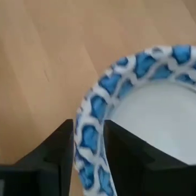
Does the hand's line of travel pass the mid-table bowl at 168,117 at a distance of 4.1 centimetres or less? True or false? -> false
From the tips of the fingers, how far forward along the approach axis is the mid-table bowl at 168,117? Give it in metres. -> 0.084 metres
